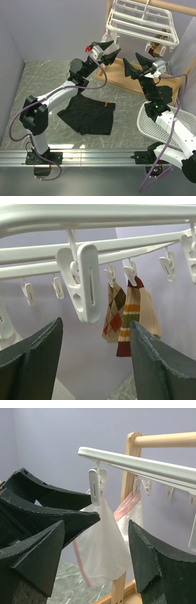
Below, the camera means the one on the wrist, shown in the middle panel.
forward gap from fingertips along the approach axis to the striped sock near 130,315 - 8 inches
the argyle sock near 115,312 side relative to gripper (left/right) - right
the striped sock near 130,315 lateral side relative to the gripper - right
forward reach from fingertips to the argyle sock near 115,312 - 10 inches
